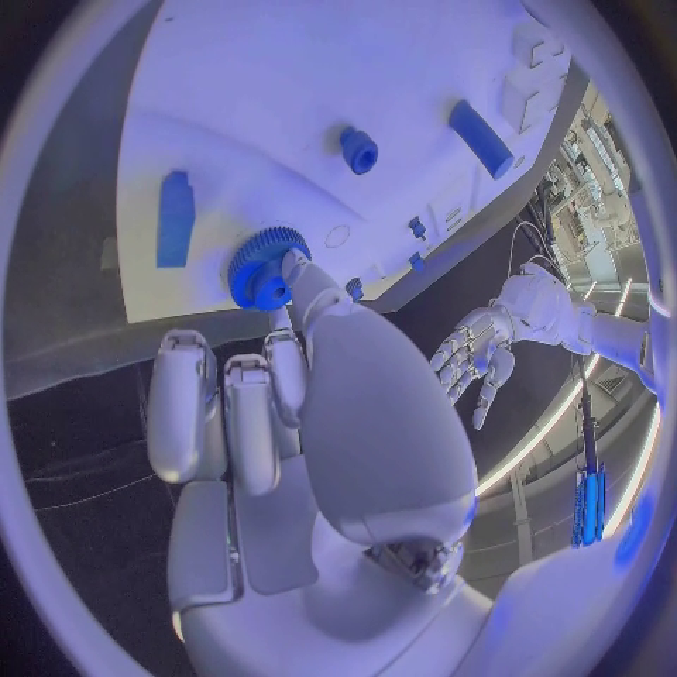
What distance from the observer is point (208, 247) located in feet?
0.290

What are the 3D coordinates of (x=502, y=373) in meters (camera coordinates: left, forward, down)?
(-0.262, 0.221, 0.043)

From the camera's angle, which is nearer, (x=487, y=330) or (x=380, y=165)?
(x=380, y=165)

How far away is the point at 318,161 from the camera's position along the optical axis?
7.2 centimetres

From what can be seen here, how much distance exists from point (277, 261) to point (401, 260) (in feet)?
0.721

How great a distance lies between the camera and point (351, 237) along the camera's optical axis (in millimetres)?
159

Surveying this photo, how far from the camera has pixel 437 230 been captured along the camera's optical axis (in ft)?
0.755

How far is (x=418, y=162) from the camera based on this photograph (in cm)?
9.8

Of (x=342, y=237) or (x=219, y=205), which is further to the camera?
(x=342, y=237)

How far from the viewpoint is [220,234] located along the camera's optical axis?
8.7cm

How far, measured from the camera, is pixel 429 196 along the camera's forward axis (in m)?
0.154

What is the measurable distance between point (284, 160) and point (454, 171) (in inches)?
6.51

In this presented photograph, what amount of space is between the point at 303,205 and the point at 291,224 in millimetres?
14

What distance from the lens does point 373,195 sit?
11.1cm

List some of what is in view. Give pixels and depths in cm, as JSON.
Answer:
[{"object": "gear", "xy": [260, 270], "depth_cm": 11.7}]

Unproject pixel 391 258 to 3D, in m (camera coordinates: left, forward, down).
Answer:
(-0.083, 0.249, -0.088)

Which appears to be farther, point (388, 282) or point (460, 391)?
point (388, 282)
